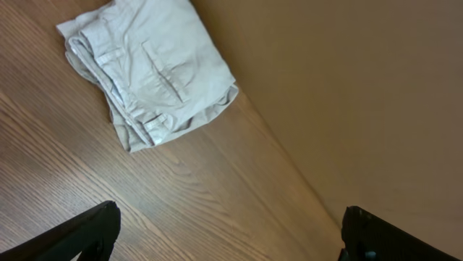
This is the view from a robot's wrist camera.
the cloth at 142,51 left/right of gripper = Left
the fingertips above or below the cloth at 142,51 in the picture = Below
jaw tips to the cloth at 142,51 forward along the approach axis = 36.9 centimeters
